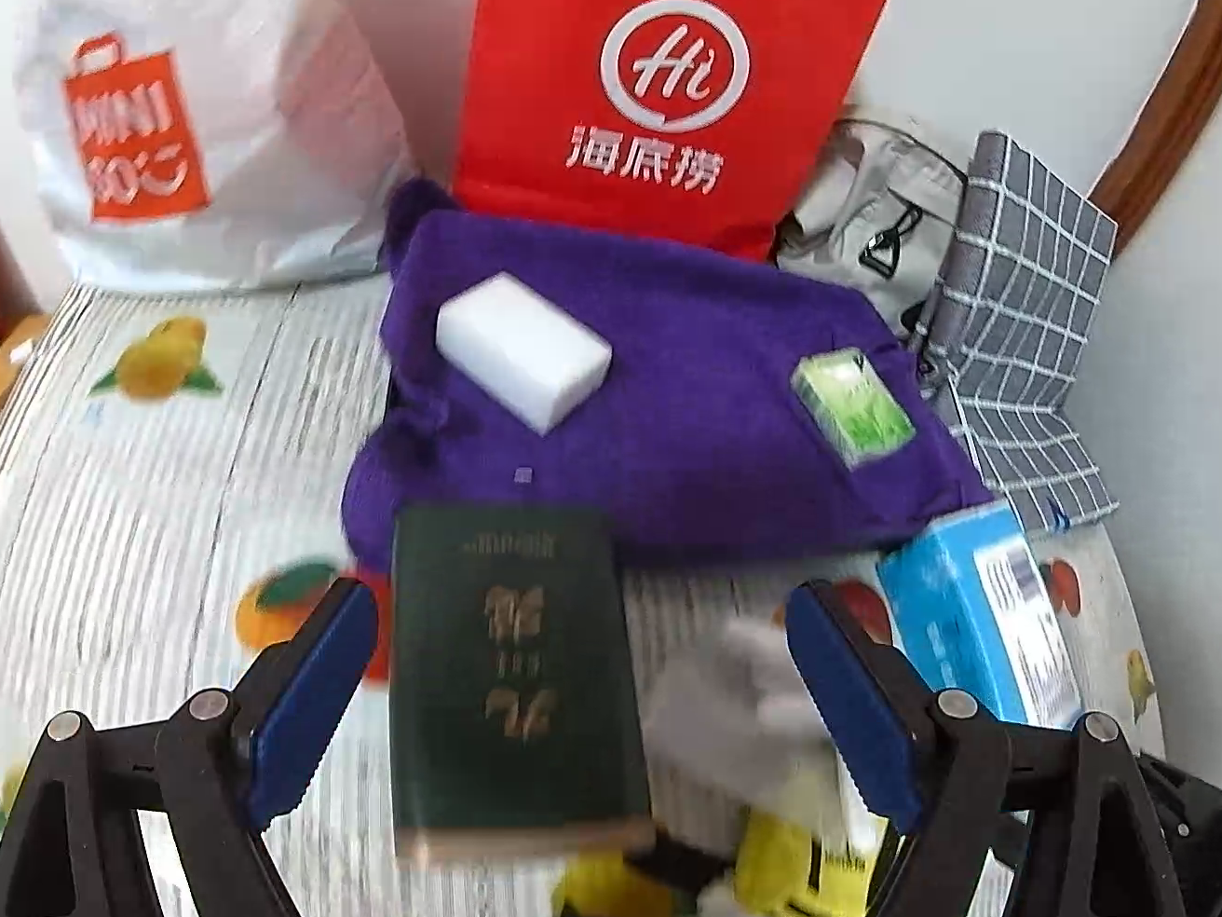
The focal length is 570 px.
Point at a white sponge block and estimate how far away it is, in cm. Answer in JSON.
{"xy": [524, 348], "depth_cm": 28.0}
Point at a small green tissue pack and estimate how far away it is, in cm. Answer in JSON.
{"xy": [855, 410], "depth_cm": 32.9}
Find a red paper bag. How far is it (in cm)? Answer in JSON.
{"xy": [659, 54], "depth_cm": 26.6}
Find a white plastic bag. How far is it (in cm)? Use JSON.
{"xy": [194, 91], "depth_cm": 16.9}
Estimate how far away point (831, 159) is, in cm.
36.8
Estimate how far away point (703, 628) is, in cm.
25.4
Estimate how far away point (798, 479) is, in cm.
31.2
